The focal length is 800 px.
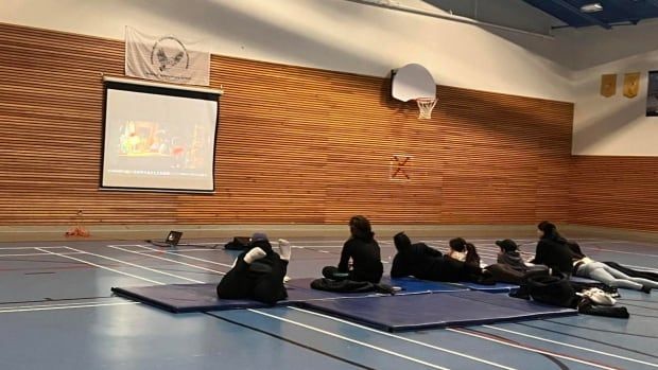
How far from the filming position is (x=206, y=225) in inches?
754

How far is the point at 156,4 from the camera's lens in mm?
18016

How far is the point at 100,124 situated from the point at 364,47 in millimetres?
7706

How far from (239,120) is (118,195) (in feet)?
11.7

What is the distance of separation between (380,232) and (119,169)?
7.80 meters

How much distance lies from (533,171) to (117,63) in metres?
14.2

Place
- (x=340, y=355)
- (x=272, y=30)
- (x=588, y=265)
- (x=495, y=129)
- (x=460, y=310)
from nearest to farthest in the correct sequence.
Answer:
(x=340, y=355)
(x=460, y=310)
(x=588, y=265)
(x=272, y=30)
(x=495, y=129)

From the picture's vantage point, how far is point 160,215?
60.6 ft

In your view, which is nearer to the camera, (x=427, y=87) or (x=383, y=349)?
(x=383, y=349)

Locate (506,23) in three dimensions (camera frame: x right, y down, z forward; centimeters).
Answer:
(557, -505, 2495)

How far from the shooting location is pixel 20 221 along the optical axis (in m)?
16.5

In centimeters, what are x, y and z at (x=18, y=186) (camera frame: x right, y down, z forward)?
(-640, 2, 1642)

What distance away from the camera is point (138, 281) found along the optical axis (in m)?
11.2

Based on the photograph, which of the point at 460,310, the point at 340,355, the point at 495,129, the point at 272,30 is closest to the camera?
the point at 340,355

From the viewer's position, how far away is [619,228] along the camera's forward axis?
25422 millimetres

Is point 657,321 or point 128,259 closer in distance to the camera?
point 657,321

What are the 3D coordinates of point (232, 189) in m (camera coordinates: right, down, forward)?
(-2.37, 0.10, 19.62)

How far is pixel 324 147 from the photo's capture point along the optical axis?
69.4 feet

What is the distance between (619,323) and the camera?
9758 millimetres

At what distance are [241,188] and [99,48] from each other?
484cm

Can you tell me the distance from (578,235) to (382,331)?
62.4ft

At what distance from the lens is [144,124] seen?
18.0m

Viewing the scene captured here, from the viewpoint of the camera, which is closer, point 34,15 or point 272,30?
point 34,15
